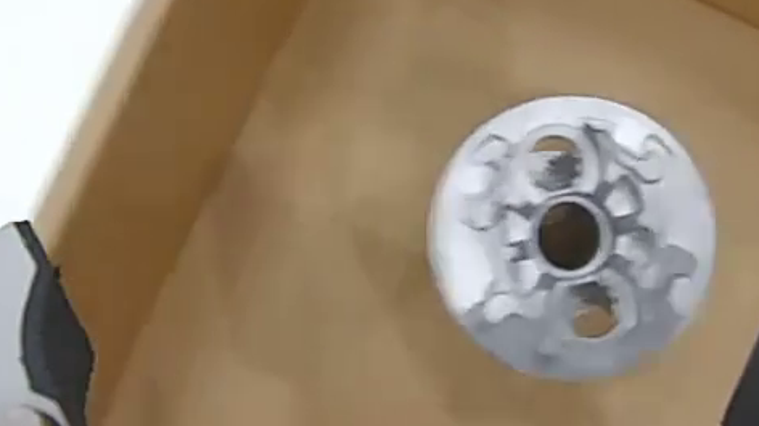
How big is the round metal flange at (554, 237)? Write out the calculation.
Physical size: about 6.1 cm
Endpoints: (430, 237), (713, 237)
Apparent size = 713 - 430 = 283 px
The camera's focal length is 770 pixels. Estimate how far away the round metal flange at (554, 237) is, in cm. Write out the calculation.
Distance = focal length * physical size / apparent size = 770 * 6.1 / 283 = 16.6 cm
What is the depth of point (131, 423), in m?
0.220
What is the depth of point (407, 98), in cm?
23.0
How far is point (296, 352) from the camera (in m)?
0.226
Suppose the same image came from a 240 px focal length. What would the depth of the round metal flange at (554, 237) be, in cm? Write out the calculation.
Distance = focal length * physical size / apparent size = 240 * 6.1 / 283 = 5.2 cm
